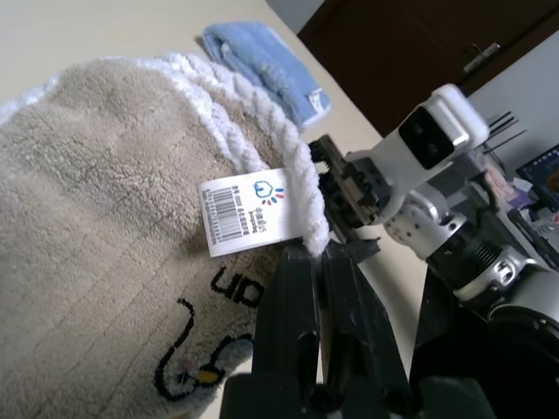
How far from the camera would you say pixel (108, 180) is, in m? Somewhere near 0.174 m.
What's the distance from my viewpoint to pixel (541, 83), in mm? Somewhere near 1529 mm.
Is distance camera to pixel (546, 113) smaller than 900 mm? No.
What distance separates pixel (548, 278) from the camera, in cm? It's 29.6 cm away.
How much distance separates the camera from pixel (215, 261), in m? Roughly 0.174 m from the viewpoint.
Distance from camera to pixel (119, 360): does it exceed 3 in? Yes.
